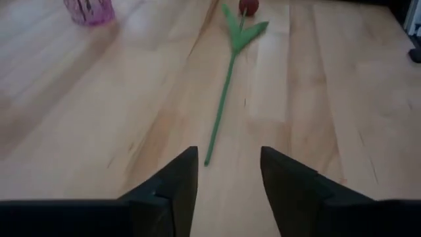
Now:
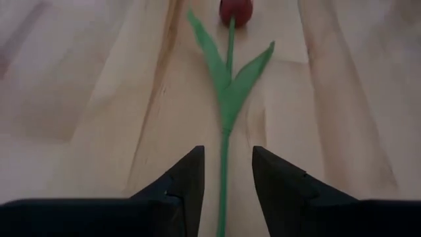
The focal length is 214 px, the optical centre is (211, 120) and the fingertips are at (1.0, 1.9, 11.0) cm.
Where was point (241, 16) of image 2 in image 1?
[251, 8]
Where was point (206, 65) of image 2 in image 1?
[227, 26]
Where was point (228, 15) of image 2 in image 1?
[243, 7]
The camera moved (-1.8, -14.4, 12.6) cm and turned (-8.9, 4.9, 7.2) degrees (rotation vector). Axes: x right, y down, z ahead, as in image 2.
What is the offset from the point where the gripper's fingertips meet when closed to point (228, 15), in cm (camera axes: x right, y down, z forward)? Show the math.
Match in image 1: (243, 7)
Lens distortion: small
With the camera's turn undone = (243, 7) rotated by (8.9, -4.9, -7.2) degrees = (209, -41)
Parallax in y = -41 - 15 = -56 px
Pixels from centre = -41 - 120 = -161 px
Depth = (focal length * move down - pixels from centre * move ahead) / parallax = (214 * (-14.4) - (-161) * 12.6) / (-56) = (-3081.6 - (-2028.6)) / (-56) = -1053 / (-56) = 18.8 cm
Right of the camera = (x - centre x) * depth / focal length = (228 - 211) * 18.8 / 214 = 1.5 cm
Down from the camera = (y - centre y) * depth / focal length = (15 - 120) * 18.8 / 214 = -9.2 cm
From the fingertips = (right, down, depth) - fingertips = (1.5, -9.2, 18.8) - (1.0, 1.9, 11.0) = (0.5, -11.1, 7.8) cm
Between the fingers? no
